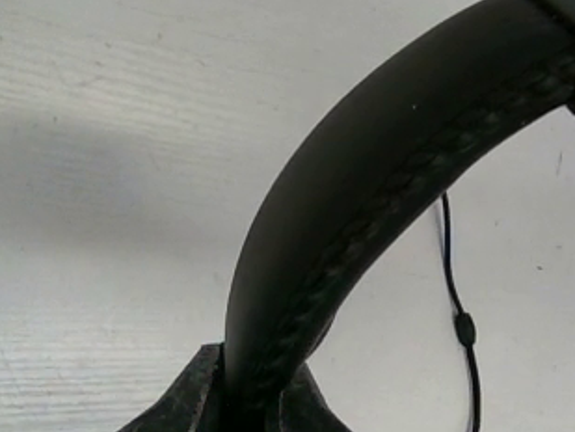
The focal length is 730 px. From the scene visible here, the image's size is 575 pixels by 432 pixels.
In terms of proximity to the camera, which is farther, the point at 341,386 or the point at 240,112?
the point at 341,386

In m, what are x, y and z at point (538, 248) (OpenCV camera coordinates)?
(0.165, 0.022, 0.480)

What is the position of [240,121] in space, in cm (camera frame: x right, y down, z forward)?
(-2.3, -4.6, 36.6)

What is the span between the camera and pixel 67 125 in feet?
1.064

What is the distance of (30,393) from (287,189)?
26.0cm

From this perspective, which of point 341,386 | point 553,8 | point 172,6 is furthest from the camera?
point 341,386

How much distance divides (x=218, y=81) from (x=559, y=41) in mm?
282

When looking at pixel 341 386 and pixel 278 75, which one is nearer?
pixel 278 75

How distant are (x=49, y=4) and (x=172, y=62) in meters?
0.059

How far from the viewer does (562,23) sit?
90 mm

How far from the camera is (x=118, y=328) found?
1.119 ft

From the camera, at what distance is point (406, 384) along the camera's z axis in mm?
432

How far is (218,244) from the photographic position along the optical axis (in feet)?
1.196

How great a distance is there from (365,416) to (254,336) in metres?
0.334

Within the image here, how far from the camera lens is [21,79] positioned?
1.028 feet

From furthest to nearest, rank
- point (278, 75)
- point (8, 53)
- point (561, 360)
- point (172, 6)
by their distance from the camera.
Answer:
point (561, 360) > point (278, 75) > point (172, 6) > point (8, 53)

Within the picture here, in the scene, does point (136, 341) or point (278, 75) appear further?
point (278, 75)

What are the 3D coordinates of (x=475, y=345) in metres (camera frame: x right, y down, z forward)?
(0.119, 0.082, 0.458)

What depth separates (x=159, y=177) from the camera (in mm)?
347

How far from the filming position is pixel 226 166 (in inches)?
14.32

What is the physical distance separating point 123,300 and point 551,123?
298 mm

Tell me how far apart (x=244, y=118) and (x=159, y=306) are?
10.1cm

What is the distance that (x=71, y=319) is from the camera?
0.330 metres
